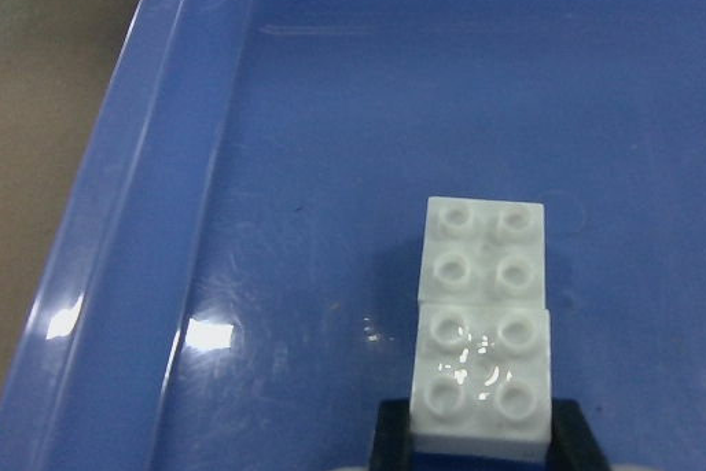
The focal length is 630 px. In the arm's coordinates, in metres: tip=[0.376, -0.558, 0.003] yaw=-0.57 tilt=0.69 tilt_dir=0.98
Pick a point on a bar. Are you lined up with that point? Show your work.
Bar: pixel (484, 319)
Spot straight below the gripper: (479, 444)
Error right in the picture: about 0.001 m
Error up in the picture: about 0.023 m
Picture right, in the arm's axes = (cos(yaw), sin(yaw)) = (cos(-0.57), sin(-0.57)) = (0.842, -0.540)
Picture up, in the arm's axes = (-sin(yaw), cos(yaw)) = (0.540, 0.842)
Move = error right * picture right + error up * picture up = 0.001 * (0.842, -0.540) + 0.023 * (0.540, 0.842) = (0.013, 0.019) m
New position = tip + move = (0.376, -0.558) + (0.013, 0.019) = (0.389, -0.539) m
Distance to move = sqrt(0.013^2 + 0.019^2) = 0.023 m
Lined up (within 0.02 m)? 0.023 >= 0.02, so no
